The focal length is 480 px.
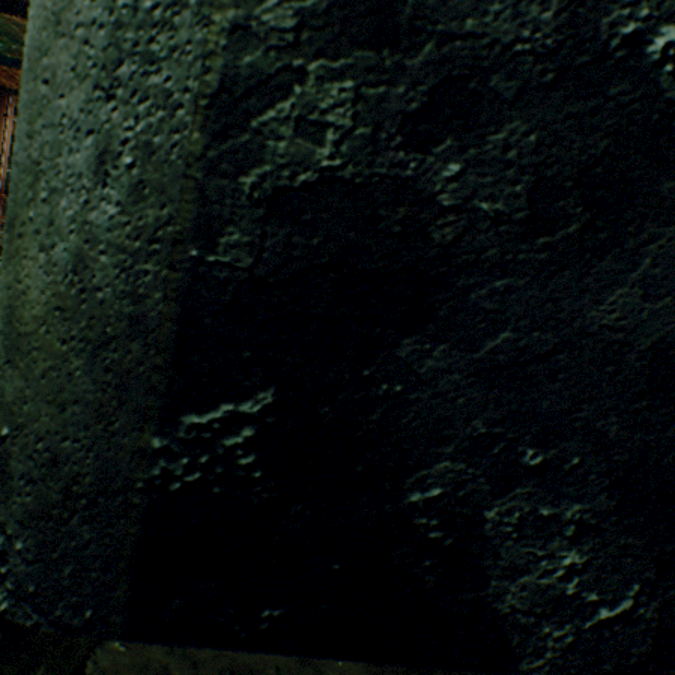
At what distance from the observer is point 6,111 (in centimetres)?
1919

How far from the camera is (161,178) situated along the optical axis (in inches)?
17.5

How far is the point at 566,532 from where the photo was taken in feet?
1.90

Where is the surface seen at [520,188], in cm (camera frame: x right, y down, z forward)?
(19, -15, 48)

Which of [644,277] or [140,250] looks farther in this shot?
[644,277]

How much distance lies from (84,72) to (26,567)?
1.66 ft

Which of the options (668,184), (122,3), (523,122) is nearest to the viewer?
(122,3)

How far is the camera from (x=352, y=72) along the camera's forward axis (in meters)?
0.44

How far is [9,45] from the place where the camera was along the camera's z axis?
12075 mm

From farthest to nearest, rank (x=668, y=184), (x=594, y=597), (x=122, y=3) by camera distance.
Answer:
(x=594, y=597) > (x=668, y=184) > (x=122, y=3)

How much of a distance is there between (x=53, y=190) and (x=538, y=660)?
2.51 ft

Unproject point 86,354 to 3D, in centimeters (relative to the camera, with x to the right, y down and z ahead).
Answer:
(-25, 1, 48)

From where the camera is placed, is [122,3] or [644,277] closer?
[122,3]

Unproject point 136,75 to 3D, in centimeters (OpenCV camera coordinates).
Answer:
(-18, -24, 42)

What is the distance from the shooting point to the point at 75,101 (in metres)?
0.43

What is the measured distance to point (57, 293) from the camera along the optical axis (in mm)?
469

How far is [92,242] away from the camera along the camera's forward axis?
0.46m

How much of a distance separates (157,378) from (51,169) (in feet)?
0.74

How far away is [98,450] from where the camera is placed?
496mm

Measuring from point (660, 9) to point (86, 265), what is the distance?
0.62 meters

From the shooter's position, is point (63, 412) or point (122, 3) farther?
point (63, 412)

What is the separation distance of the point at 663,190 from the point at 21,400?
27.8 inches

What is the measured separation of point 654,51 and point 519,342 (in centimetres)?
32
